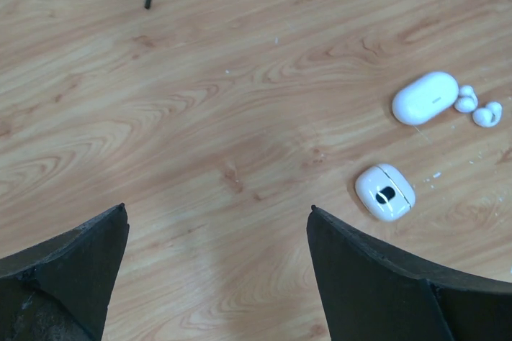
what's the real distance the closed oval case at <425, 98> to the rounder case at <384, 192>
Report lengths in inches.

about 4.1 inches

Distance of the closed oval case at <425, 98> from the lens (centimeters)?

about 30.4 centimeters

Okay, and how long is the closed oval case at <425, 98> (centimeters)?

about 6.7 centimeters

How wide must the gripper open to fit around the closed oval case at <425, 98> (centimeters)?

about 3.9 centimeters

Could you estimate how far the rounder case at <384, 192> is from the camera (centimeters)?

about 29.4 centimeters

